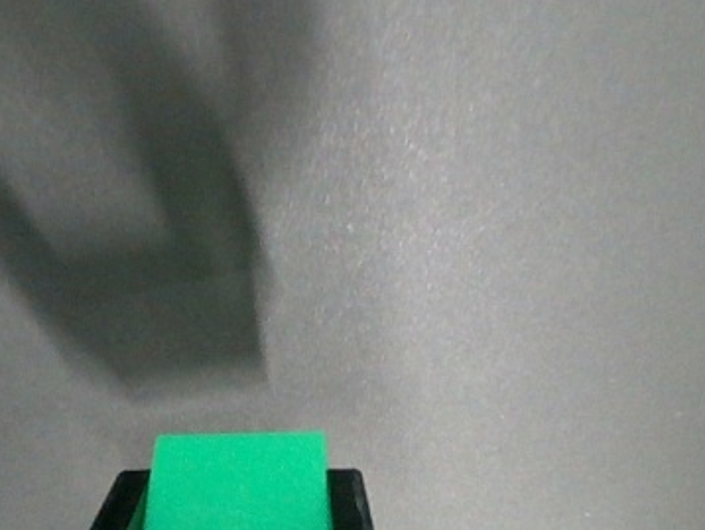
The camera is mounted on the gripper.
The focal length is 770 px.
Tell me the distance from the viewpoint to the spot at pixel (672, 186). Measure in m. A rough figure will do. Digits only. 0.17
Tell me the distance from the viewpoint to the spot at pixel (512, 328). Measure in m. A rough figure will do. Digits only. 0.19
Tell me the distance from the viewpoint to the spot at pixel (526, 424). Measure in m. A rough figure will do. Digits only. 0.22
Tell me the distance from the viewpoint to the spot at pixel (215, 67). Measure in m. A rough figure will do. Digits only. 0.14
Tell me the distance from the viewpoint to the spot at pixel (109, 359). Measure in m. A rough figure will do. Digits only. 0.17
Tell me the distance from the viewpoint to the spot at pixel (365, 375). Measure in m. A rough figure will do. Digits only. 0.19
